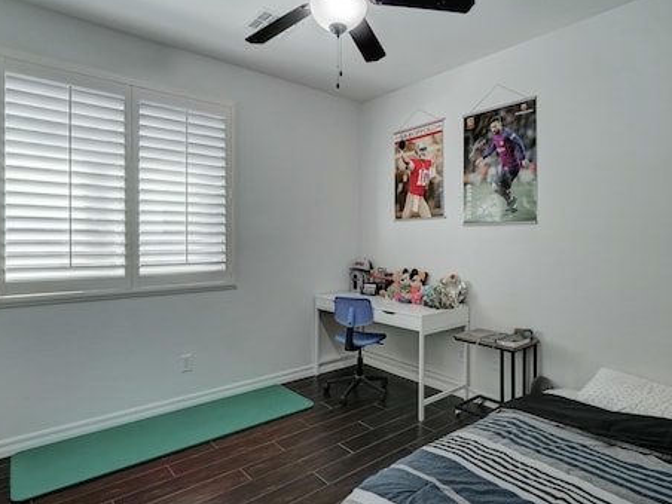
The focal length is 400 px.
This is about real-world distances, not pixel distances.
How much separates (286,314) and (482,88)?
267 cm

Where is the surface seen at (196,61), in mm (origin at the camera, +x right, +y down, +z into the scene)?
(-1128, -1571, 3305)

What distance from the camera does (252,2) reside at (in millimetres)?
2507

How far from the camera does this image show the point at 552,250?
2.77 meters

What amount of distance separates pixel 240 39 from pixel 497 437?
3.12m

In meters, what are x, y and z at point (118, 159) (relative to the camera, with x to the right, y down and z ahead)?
(-1.56, -0.67, 2.97)

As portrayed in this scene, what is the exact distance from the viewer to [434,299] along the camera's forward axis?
334 centimetres

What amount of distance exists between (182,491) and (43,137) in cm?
234

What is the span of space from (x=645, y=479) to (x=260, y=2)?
3.16 meters

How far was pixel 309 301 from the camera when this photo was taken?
4.03 metres

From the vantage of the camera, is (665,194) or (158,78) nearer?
(665,194)

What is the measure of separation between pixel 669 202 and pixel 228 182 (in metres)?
3.19

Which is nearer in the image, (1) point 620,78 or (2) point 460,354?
(1) point 620,78

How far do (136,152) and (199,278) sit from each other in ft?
3.54

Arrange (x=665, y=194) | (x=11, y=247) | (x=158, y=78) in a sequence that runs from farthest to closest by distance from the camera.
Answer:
(x=158, y=78)
(x=11, y=247)
(x=665, y=194)

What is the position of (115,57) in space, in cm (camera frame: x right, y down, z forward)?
(-159, -142, 296)

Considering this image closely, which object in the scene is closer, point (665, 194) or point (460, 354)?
point (665, 194)

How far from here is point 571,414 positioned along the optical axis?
6.68 ft

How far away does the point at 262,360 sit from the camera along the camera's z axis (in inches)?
146

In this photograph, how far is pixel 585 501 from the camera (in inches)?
54.2

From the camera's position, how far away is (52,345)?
2.79 meters

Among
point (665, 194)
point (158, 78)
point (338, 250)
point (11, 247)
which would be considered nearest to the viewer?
point (665, 194)

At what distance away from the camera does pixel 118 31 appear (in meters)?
2.97
